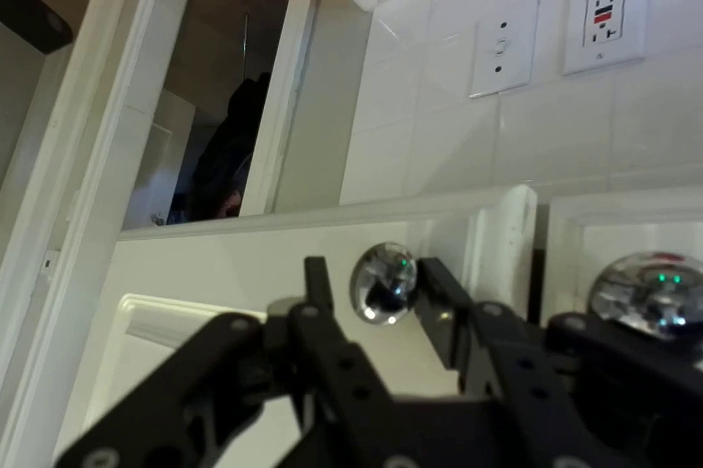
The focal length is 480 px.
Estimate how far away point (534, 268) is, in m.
0.176
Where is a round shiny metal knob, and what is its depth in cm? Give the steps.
Pixel: (383, 280)
Endpoints: (381, 324), (386, 243)
Size in pixels = √((386 - 381)² + (324 - 243)²) = 81 px
True size ≈ 3.1 cm
Depth = focal length × true size / size in pixels = 480 × 3.1 / 81 = 18.4 cm
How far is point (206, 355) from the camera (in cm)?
10.6
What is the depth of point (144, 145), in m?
1.689
